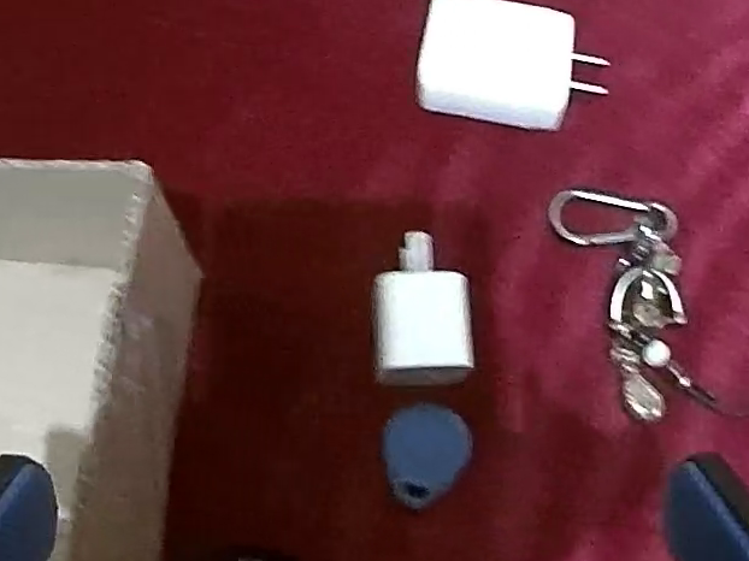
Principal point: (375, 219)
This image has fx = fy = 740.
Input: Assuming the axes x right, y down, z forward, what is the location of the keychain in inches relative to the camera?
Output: (3.6, 0.8, 9.4)
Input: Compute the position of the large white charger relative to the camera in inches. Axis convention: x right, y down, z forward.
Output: (1.8, -2.5, 9.8)
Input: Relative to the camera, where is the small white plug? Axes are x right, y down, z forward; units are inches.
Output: (0.6, 1.0, 8.5)
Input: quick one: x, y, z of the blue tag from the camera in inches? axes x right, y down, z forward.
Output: (0.7, 2.5, 8.7)
